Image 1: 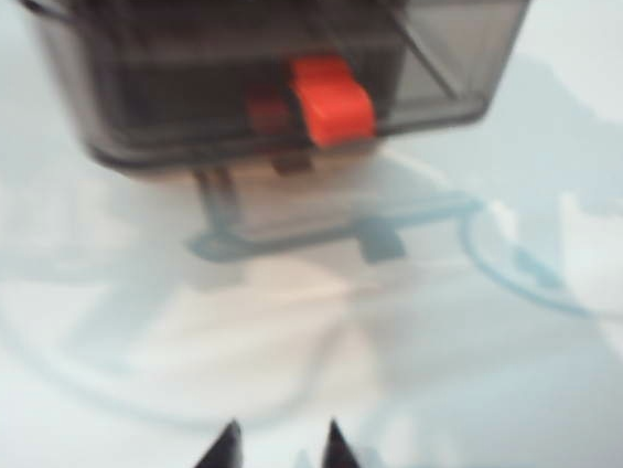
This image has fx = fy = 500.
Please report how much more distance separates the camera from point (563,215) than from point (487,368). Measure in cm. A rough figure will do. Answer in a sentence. The depth of point (563,215) exceeds that of point (487,368) by 6cm.
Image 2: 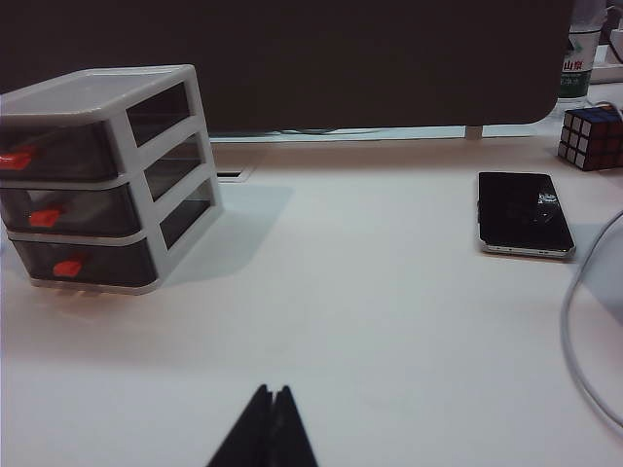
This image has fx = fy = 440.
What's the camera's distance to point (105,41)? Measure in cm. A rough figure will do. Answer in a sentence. Point (105,41) has a depth from the camera of 63cm.
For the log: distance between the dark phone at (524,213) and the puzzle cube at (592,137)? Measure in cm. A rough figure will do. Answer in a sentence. Taking depth into account, the dark phone at (524,213) and the puzzle cube at (592,137) are 15cm apart.
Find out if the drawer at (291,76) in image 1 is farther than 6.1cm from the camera Yes.
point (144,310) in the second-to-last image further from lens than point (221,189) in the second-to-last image No.
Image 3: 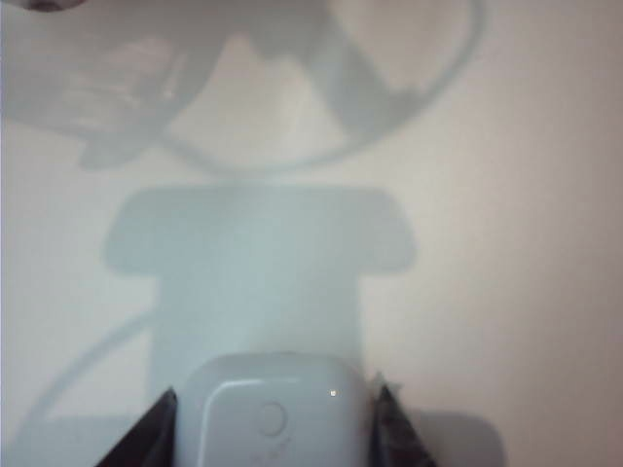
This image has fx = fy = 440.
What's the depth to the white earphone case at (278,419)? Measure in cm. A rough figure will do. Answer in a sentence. Measured from the camera, the white earphone case at (278,419) is 8cm away.
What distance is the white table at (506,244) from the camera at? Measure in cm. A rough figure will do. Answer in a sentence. The estimated depth of the white table at (506,244) from the camera is 11cm.
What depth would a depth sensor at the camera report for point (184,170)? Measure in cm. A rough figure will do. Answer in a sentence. Point (184,170) has a depth from the camera of 12cm.
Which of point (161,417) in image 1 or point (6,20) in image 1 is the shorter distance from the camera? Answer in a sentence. Looking at point (161,417) in image 1 and point (6,20) in image 1, what sits nearer the lens is point (161,417) in image 1.
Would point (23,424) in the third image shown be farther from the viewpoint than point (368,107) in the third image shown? No.
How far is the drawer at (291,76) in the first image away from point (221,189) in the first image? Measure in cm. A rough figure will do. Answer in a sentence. The segment joining the drawer at (291,76) in the first image and point (221,189) in the first image has a length of 9cm.
